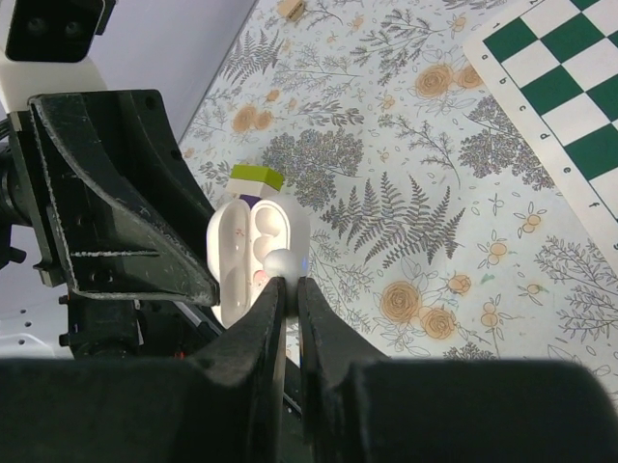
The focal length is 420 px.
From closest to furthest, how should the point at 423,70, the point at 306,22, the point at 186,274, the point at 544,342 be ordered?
the point at 186,274 < the point at 544,342 < the point at 423,70 < the point at 306,22

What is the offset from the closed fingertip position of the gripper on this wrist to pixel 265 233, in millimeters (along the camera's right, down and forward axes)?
(-14, -19, 44)

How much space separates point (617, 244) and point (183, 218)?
31.2 centimetres

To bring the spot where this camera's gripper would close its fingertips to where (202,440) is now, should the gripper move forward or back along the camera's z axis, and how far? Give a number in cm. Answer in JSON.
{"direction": "back", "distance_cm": 11.6}

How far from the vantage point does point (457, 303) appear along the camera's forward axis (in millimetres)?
368

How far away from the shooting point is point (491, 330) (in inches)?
13.63

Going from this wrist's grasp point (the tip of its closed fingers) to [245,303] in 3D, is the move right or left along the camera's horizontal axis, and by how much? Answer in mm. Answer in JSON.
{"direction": "left", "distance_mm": 25}

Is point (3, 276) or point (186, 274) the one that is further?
point (3, 276)

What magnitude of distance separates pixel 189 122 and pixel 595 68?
0.57 meters

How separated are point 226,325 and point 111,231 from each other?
0.08 m

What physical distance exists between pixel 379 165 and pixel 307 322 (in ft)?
1.23

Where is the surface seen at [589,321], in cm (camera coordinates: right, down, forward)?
(20.7, 6.7, 31.2)

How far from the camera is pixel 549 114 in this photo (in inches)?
14.63

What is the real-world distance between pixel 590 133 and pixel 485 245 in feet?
0.40

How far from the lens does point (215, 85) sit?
0.68m

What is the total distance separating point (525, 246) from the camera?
0.35 metres

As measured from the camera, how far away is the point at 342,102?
0.51m

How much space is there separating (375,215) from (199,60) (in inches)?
19.81

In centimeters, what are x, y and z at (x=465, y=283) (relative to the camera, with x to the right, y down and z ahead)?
(13.7, 4.5, 36.9)

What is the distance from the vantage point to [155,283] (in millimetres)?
203

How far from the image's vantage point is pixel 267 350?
86 millimetres

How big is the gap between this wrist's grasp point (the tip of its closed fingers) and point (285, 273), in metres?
0.006

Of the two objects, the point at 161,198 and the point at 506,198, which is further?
the point at 506,198

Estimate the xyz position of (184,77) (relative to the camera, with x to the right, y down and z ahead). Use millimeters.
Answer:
(-224, -278, 746)

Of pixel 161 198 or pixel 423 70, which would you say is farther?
pixel 423 70

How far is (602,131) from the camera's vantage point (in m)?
0.34

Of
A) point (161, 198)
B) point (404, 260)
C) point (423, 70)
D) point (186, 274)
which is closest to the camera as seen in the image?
point (186, 274)
